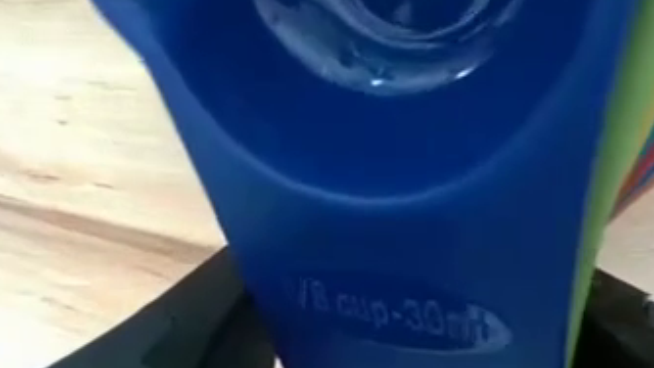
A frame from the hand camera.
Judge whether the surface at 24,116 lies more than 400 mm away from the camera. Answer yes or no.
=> No.
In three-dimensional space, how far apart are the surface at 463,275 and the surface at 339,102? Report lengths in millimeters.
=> 22 mm.
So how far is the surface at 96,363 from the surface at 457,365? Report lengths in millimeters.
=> 37 mm.
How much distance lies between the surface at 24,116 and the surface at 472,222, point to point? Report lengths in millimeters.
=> 155 mm.
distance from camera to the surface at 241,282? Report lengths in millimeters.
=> 81 mm.
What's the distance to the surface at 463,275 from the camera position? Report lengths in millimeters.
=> 63 mm.
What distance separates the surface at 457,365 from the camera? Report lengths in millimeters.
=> 71 mm.
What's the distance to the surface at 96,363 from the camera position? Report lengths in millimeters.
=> 62 mm.
